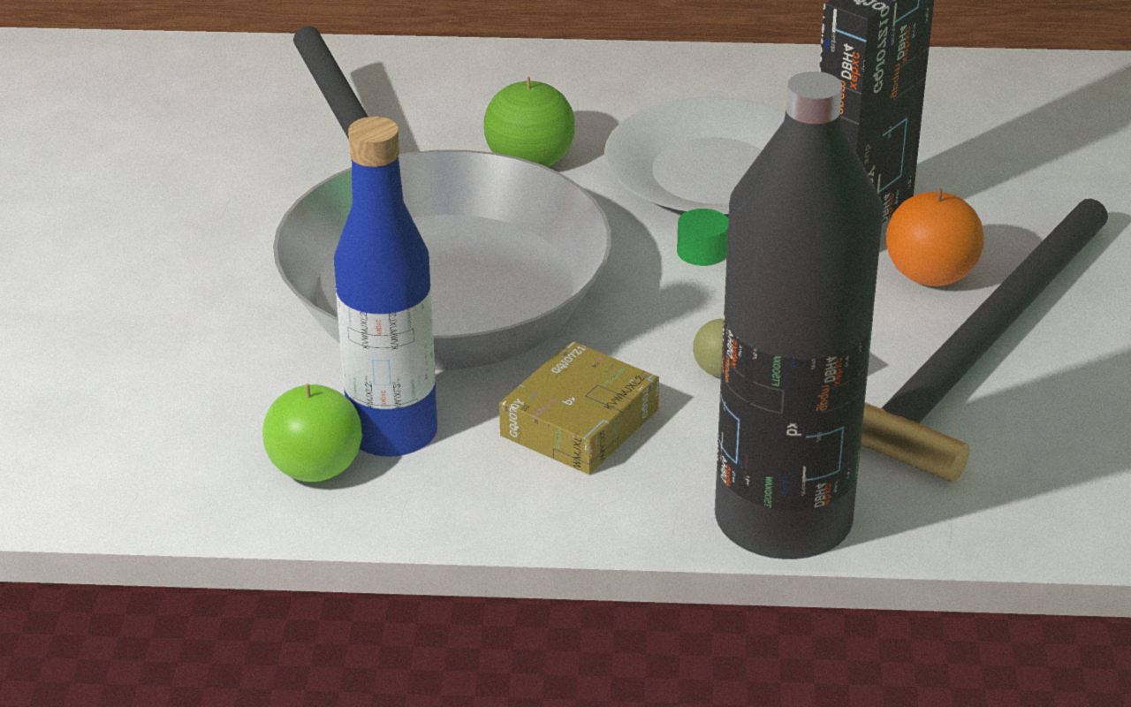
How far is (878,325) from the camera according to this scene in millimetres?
1578

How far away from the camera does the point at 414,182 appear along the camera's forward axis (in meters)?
1.68

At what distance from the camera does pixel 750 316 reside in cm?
128.7

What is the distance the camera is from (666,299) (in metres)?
1.60

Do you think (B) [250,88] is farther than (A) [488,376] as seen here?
Yes

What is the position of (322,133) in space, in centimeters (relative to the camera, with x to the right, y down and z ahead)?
(-19.5, -17.6, 179.0)

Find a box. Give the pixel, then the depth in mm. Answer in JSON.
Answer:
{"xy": [880, 85], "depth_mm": 1592}

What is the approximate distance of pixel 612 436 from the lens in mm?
1456

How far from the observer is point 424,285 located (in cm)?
140.3

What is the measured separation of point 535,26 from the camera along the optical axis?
6.575ft

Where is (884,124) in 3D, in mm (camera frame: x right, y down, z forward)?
(232, -166, 1621)

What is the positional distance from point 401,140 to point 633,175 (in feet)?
0.65

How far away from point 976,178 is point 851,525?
43.3 cm

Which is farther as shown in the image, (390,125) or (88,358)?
(88,358)

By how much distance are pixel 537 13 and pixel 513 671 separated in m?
0.65

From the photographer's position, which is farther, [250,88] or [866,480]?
[250,88]

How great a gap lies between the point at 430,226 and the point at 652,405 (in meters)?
0.28

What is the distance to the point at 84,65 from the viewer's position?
6.166ft
